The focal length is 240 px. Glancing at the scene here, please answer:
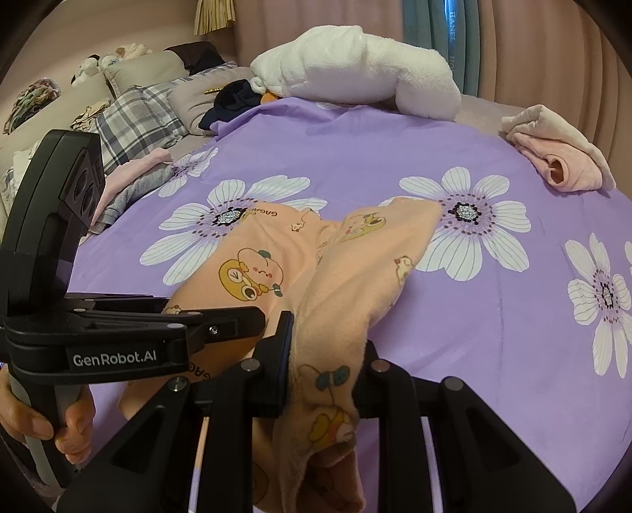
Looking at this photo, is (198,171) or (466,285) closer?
(466,285)

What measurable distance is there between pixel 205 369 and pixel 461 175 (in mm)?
439

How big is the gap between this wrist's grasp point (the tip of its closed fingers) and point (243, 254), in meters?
0.08

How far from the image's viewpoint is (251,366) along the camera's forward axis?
7.5 cm

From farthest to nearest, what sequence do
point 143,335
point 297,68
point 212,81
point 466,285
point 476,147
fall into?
point 212,81, point 297,68, point 476,147, point 466,285, point 143,335

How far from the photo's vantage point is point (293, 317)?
0.11 m

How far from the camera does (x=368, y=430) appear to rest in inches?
5.25

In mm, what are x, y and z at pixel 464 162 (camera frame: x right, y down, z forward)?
(268, -173, 356)

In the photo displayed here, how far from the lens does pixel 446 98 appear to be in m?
0.33

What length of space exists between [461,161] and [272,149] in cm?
36.5

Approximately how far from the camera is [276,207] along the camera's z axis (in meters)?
0.22

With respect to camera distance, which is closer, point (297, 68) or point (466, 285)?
point (466, 285)

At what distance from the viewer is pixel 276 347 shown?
0.09 metres

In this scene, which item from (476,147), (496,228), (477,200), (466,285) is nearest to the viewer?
(466,285)

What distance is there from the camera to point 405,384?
0.215 feet

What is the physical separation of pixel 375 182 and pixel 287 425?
348mm

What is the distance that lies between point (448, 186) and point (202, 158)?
0.52m

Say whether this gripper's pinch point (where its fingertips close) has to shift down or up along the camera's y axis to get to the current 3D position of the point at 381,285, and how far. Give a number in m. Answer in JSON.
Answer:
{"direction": "up", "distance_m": 0.026}

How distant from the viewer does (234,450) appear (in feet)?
0.14

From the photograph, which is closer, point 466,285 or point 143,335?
point 143,335

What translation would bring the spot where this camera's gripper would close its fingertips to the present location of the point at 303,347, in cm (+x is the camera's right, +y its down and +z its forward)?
(-0.6, -0.4, -4.4)

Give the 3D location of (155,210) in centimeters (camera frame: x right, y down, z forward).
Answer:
(-29.3, -8.6, 36.2)

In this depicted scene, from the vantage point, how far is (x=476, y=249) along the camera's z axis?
0.798ft

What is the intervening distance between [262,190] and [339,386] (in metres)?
0.34

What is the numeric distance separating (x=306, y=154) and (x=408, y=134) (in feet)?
0.67

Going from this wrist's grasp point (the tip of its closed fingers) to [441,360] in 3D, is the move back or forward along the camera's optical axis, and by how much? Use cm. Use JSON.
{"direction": "forward", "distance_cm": 3.4}

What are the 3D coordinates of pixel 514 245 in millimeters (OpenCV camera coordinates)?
(257, -17, 239)
